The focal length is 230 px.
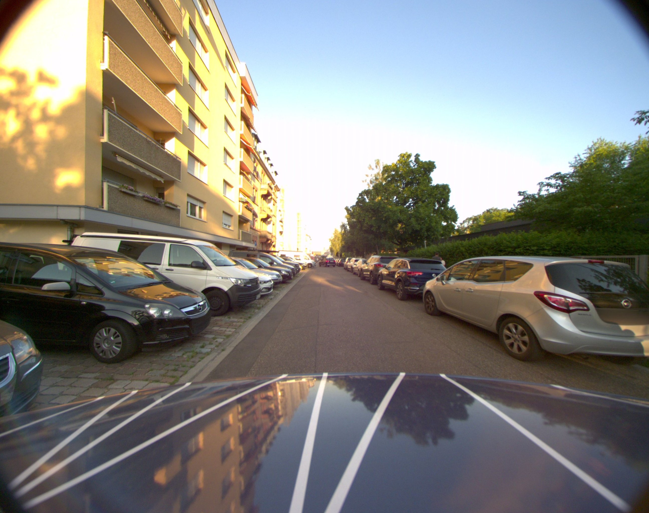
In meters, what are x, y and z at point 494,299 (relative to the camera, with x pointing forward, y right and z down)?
(3.85, 2.84, 0.68)

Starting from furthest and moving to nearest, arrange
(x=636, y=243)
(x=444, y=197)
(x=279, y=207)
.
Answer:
(x=279, y=207), (x=444, y=197), (x=636, y=243)

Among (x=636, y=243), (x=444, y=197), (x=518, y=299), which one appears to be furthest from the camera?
(x=444, y=197)

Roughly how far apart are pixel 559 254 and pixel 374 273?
7456mm

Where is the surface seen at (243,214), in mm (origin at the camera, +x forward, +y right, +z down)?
(23455, -8480, -4574)

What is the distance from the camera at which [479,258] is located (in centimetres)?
1187

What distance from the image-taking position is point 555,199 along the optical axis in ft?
37.3

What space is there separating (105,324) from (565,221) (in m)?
16.3

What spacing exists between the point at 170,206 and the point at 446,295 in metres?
13.4

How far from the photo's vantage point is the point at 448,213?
25.3 m

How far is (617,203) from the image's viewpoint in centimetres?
900

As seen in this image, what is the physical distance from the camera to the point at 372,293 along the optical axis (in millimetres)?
10386

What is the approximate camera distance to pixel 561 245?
881 centimetres

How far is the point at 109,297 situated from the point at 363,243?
3666cm

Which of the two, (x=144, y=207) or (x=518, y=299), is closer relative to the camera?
(x=518, y=299)

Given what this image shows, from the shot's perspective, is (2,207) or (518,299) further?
(2,207)

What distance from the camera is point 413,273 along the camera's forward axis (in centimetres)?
766

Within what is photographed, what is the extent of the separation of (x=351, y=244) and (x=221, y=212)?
3235 cm

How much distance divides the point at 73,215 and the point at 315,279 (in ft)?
40.4

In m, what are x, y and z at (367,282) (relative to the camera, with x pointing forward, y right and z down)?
(14.65, 2.71, 1.53)

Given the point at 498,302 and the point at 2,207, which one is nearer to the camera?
the point at 498,302

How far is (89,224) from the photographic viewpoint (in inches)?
304

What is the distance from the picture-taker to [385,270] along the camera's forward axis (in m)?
9.98
